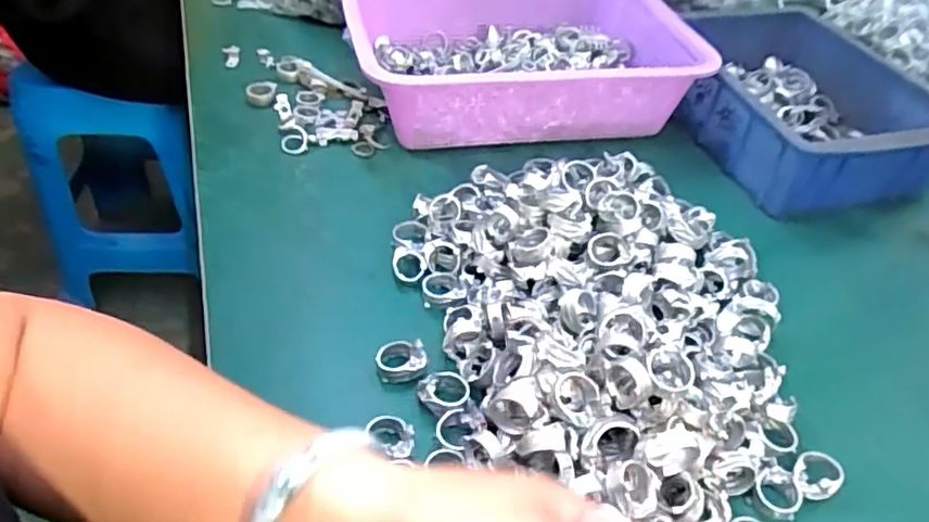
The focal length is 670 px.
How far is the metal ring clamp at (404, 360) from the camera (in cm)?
39.7
